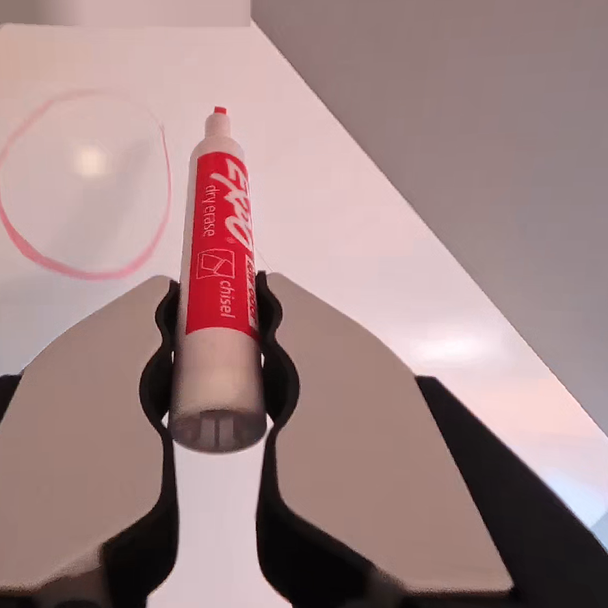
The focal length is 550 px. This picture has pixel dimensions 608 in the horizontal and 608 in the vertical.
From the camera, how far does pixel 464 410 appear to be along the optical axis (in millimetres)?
92

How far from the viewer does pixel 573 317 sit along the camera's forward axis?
267 millimetres

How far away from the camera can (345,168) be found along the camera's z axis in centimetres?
24.2

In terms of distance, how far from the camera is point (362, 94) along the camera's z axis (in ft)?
0.805

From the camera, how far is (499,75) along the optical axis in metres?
0.261

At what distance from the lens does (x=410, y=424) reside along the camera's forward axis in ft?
0.289

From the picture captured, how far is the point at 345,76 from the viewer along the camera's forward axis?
24.4cm
